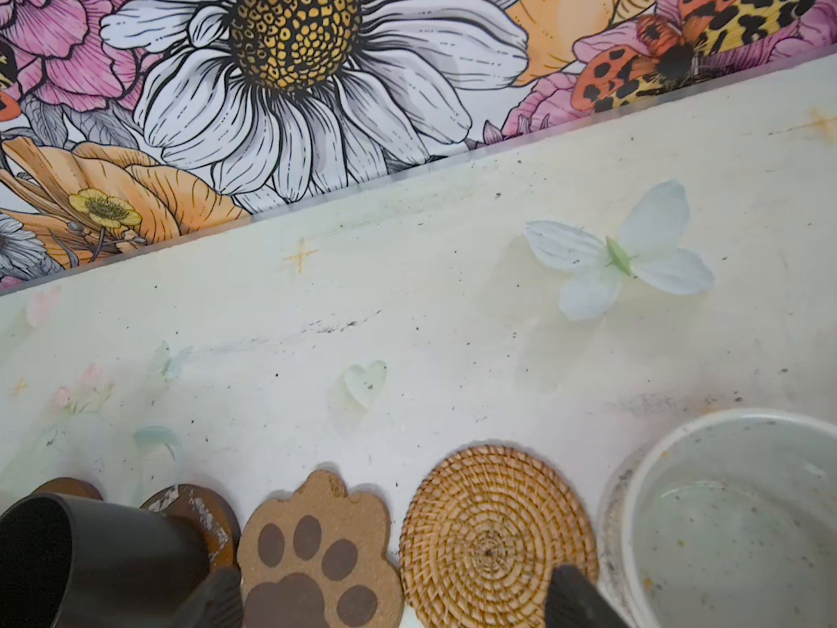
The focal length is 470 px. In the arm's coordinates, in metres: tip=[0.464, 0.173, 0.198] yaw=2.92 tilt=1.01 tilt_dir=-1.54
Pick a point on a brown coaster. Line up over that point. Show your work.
Brown coaster: pixel (496, 522)
Going straight down, the gripper lands at: (514, 591)
Gap right in the image ≈ -0.006 m
Gap up in the image ≈ 0.032 m
Image right, in the arm's axes = (cos(yaw), sin(yaw)) = (cos(2.92), sin(2.92)) = (-0.976, 0.220)
Image up, in the arm's axes = (-sin(yaw), cos(yaw)) = (-0.220, -0.976)
Move = gap right · image right + gap up · image up = -0.006 · (-0.976, 0.220) + 0.032 · (-0.220, -0.976) = (-0.001, -0.033) m
New position = tip + move = (0.464, 0.173) + (-0.001, -0.033) = (0.463, 0.140) m
Distance to move = √((-0.001)² + (-0.033)²) = 0.033 m
Already lined up (within 0.02 m)? 0.033 ≥ 0.02, so no
